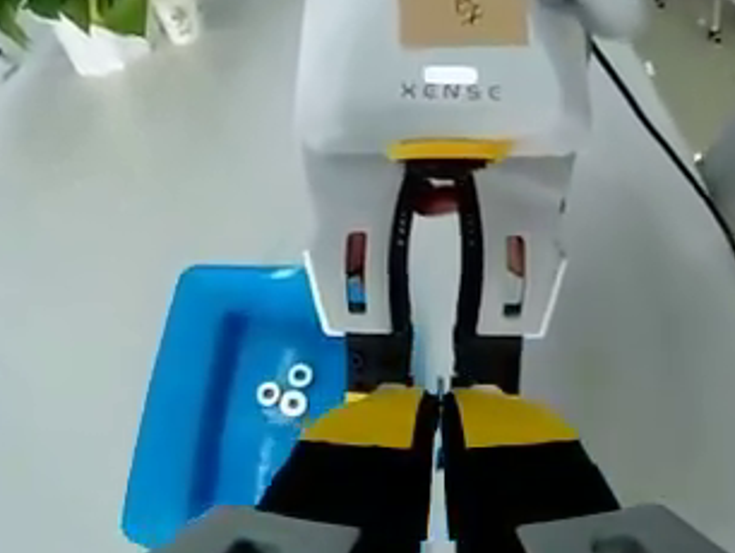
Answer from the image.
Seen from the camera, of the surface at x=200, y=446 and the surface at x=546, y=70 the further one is the surface at x=200, y=446.
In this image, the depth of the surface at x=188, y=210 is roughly 39.7 cm.
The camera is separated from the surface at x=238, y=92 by 47.9 cm.
